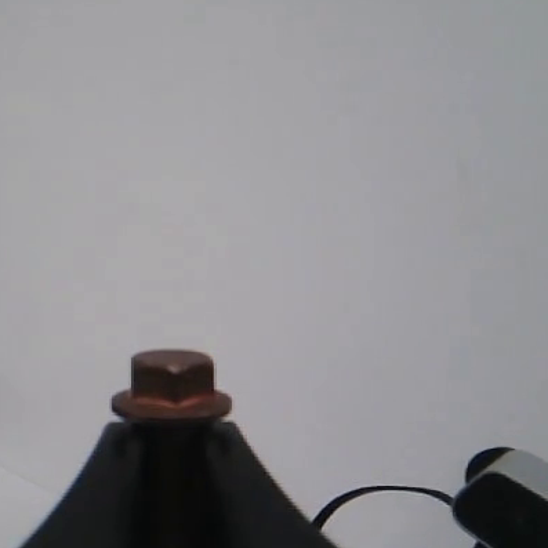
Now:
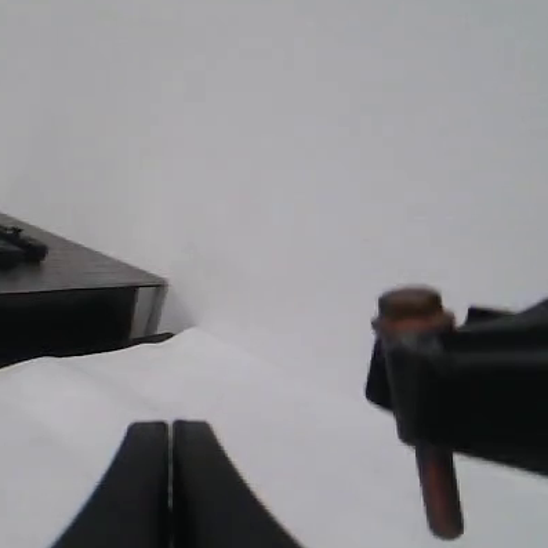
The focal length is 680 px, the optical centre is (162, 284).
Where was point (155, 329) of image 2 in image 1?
out of view
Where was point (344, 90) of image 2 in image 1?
[119, 216]
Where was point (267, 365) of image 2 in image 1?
[37, 491]
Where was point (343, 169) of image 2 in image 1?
[117, 291]
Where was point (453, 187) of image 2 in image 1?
[214, 314]
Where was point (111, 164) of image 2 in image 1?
out of view
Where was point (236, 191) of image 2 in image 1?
[13, 306]
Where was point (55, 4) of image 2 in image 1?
out of view
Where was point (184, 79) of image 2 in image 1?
out of view
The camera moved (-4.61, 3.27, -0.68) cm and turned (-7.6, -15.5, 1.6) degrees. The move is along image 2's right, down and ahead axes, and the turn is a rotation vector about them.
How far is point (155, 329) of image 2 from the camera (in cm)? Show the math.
Match in image 1: out of view, so can't triangulate
Estimated depth ≈ 91.6 cm
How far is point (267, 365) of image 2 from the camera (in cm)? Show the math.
Match in image 1: (37, 491)
Lens distortion: small
With the camera's turn undone = (37, 491) rotated by (7.6, 15.5, -1.6) degrees = (228, 394)
Parallax in x = 228 - 267 = -39 px
Pixels from centre = 228 - 162 = 66 px
Depth = (focal length * move right - pixels from centre * move ahead) / parallax = (680 * (-4.61) - 66 * (-0.68)) / (-39) = (-3134.8 - (-44.88)) / (-39) = -3089.92 / (-39) = 79.2 cm
